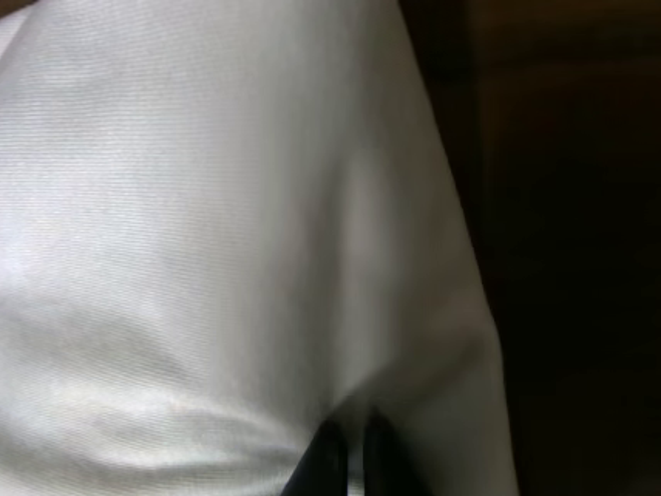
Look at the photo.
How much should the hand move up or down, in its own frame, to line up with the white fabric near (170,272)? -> up by 3.1cm
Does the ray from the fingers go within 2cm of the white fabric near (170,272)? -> no
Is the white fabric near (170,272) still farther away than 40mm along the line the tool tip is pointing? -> no
